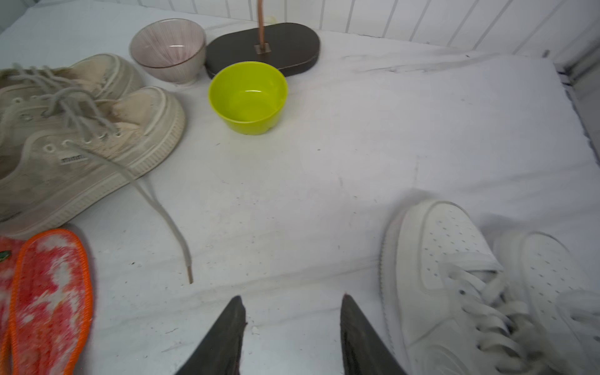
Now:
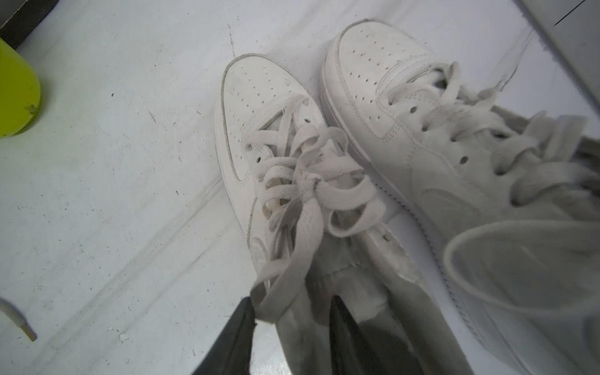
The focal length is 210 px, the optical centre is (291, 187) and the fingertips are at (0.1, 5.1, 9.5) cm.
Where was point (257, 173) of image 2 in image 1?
[462, 303]
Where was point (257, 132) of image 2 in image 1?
[467, 271]
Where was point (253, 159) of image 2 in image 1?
[455, 287]
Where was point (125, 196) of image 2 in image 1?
[300, 223]
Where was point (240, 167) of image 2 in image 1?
[430, 280]
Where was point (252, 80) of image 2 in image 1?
[459, 227]
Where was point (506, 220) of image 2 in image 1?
out of view
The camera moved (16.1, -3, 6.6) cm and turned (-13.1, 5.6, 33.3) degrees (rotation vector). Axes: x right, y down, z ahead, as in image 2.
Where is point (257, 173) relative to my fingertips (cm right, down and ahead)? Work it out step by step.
In image 1: (462, 303)
Lens distortion: small
Without the rotation = (462, 303) rotated by (13.1, -5.6, -33.3) degrees = (443, 152)
Shift in x = 443 - 257 = 186 px
Pixels from centre = 443 - 291 = 152 px
Depth = (focal length * move right - pixels from centre * move ahead) / shift = (210 * 16.1 - 152 * 6.6) / 186 = (3381 - 1003.2) / 186 = 2377.8 / 186 = 12.8 cm
Right of the camera = (x - centre x) * depth / focal length = (257 - 291) * 12.8 / 210 = -2.1 cm
Down from the camera = (y - centre y) * depth / focal length = (173 - 187) * 12.8 / 210 = -0.9 cm
Offset = (right, down, depth) - fingertips = (-2.1, -0.9, 12.8) - (0.1, 5.1, 9.5) = (-2.2, -6.0, 3.3) cm
Between the fingers? no
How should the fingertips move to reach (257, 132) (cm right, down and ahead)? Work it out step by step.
In image 1: (467, 271)
Lens distortion: small
Without the rotation = (467, 271) rotated by (13.1, -5.6, -33.3) degrees = (436, 124)
Shift in x = 436 - 257 = 179 px
Pixels from centre = 436 - 291 = 145 px
Depth = (focal length * move right - pixels from centre * move ahead) / shift = (210 * 16.1 - 145 * 6.6) / 179 = (3381 - 957) / 179 = 2424 / 179 = 13.5 cm
Right of the camera: about -2.2 cm
Down from the camera: about -3.3 cm
Offset = (right, down, depth) - fingertips = (-2.2, -3.3, 13.5) - (0.1, 5.1, 9.5) = (-2.3, -8.4, 4.0) cm
Between the fingers? no
